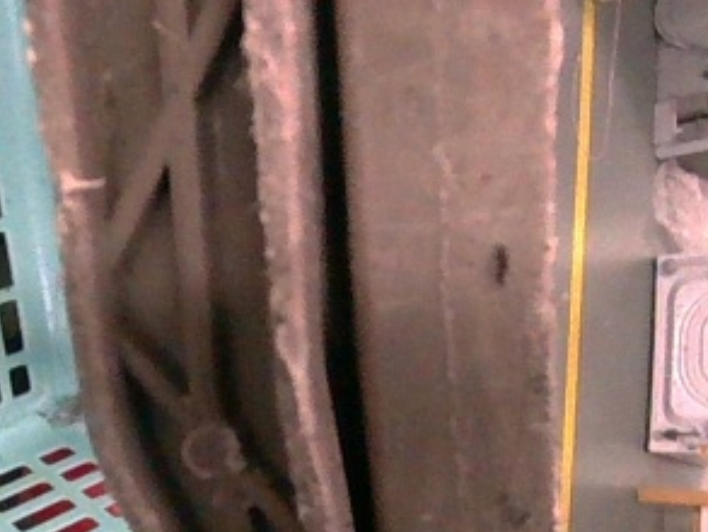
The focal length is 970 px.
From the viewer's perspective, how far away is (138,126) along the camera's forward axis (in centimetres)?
7.2

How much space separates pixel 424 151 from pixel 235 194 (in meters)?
0.014

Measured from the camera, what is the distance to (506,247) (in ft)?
0.235

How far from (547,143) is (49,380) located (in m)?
0.339

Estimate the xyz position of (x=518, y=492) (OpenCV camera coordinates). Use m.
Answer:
(0.012, 0.017, 0.070)

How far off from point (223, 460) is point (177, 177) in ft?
0.070

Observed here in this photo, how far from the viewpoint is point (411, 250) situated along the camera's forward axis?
2.76 inches

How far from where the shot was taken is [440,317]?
0.071 metres

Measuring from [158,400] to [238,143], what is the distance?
0.066 feet

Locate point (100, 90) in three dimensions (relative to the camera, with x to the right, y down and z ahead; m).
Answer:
(-0.019, -0.013, 0.072)

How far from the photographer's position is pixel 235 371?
7.4cm

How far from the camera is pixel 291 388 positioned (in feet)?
0.223

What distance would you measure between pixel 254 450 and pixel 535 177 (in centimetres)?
2.9

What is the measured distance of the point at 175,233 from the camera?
7.1 cm

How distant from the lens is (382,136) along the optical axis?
0.228ft

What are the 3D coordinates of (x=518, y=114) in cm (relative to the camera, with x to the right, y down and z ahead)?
(1.1, -1.0, 7.2)

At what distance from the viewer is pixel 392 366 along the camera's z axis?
7.0 centimetres
